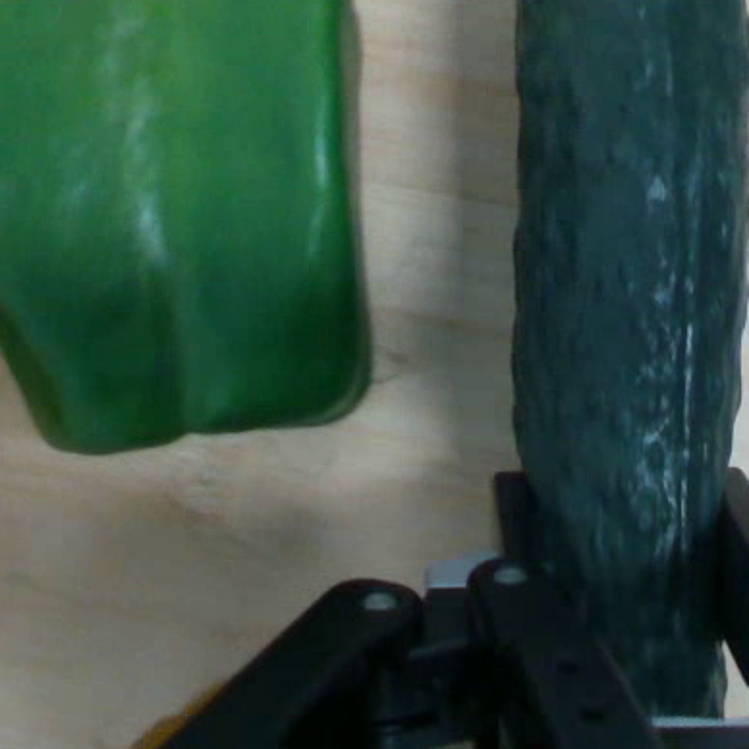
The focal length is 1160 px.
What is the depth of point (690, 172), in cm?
16.9
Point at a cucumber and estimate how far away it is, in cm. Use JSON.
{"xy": [634, 329], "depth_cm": 17.0}
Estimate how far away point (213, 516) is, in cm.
23.1
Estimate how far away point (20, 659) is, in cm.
22.9
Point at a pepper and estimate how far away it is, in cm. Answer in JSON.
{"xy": [153, 194], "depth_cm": 17.2}
